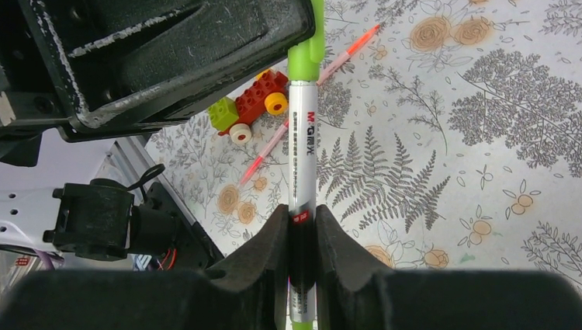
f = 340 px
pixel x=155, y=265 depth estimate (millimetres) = 495
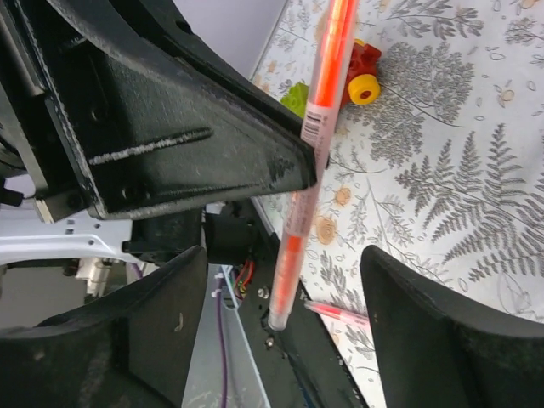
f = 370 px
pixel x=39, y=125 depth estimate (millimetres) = 136
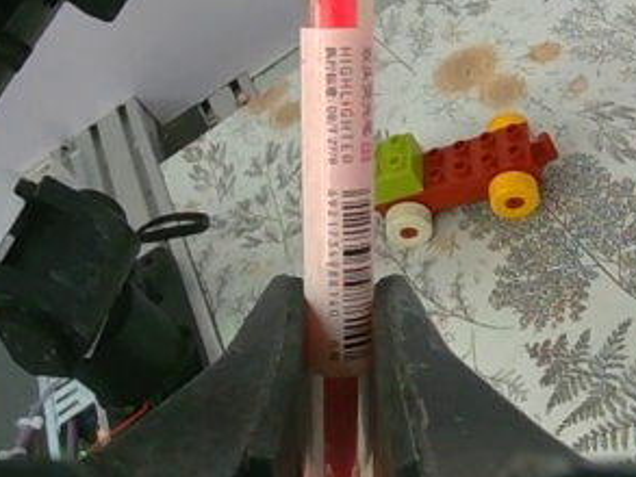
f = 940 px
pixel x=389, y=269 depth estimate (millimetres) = 553
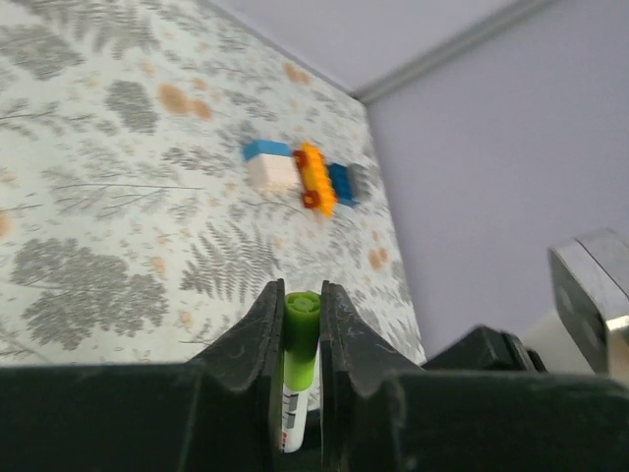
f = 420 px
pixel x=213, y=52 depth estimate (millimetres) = 576
